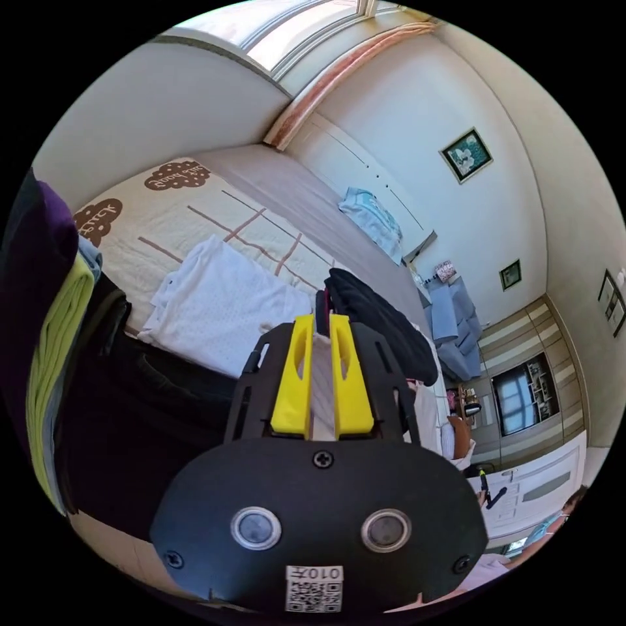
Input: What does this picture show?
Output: A fisheye view of a gripper over a bed with clothes on it, in a room with framed pictures, a sofa and a wall-mounted TV.
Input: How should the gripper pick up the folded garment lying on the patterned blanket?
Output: Pinch it gently through all its layers and lift slowly so it stays folded.
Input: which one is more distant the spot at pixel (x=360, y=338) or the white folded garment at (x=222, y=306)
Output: The white folded garment at (x=222, y=306)
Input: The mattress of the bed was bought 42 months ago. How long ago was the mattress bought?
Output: 42 months ago
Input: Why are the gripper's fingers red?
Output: They aren't red; they're yellow.
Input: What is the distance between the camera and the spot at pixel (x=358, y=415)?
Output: 2.6 inches
